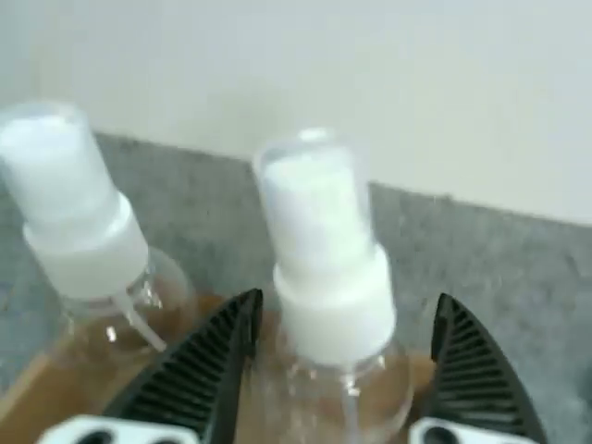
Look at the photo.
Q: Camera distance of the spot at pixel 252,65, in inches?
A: 10 in
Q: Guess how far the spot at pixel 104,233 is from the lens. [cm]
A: 9 cm
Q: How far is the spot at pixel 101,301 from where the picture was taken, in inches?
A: 4 in
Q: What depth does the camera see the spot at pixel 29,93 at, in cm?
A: 33 cm
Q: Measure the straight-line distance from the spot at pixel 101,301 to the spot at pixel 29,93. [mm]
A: 304 mm
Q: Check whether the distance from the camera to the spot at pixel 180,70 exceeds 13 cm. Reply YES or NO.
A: YES
